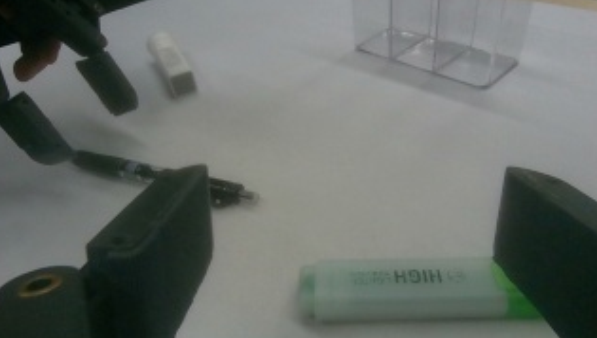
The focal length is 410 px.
- distance camera to the green highlighter seen at (408, 291): 161 mm
- point (10, 164) → the green highlighter seen at (408, 291) length: 278 mm
- distance between point (294, 18) and point (69, 67): 231 mm
- d_depth(point (184, 50), point (10, 164)): 117 mm
- nearer the camera, point (38, 312) or point (69, 67): point (38, 312)
- dist point (59, 40) to point (38, 312): 250 mm
- distance camera to point (177, 287): 77 mm
- distance point (177, 287) to point (184, 50): 368 mm
